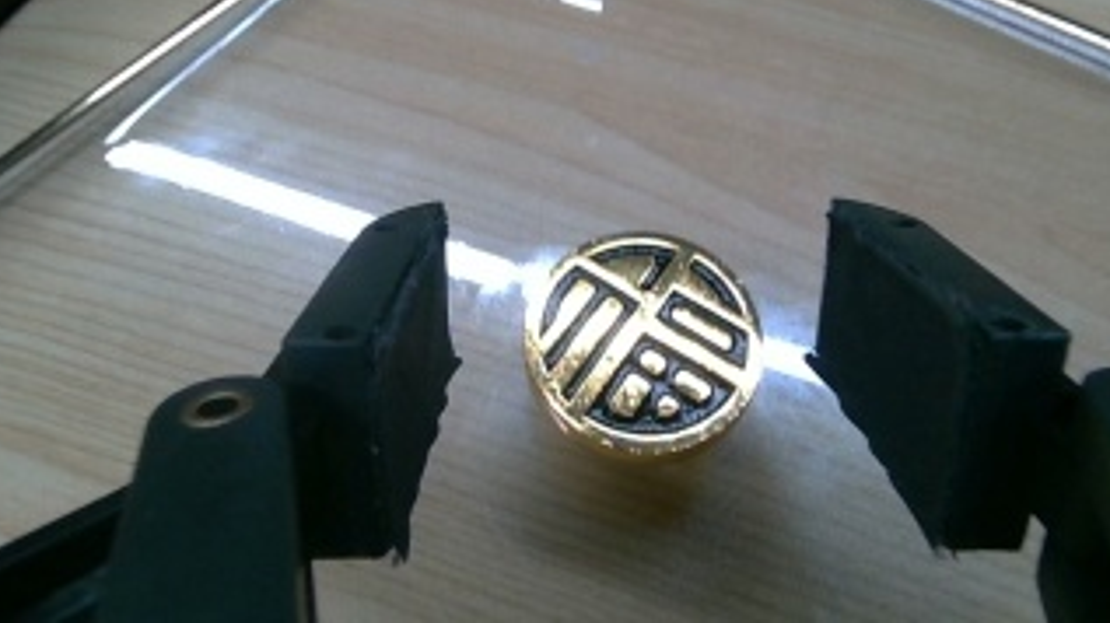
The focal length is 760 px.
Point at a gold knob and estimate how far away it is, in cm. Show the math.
Pixel: (642, 344)
Endpoints: (526, 344), (761, 344)
Apparent span = 761 - 526 = 235 px
Actual span ≈ 3.4 cm
Depth = focal length × actual span / apparent span = 760 × 3.4 / 235 = 11.0 cm
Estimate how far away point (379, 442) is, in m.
0.07
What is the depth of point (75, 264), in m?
0.14
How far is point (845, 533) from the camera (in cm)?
11.9
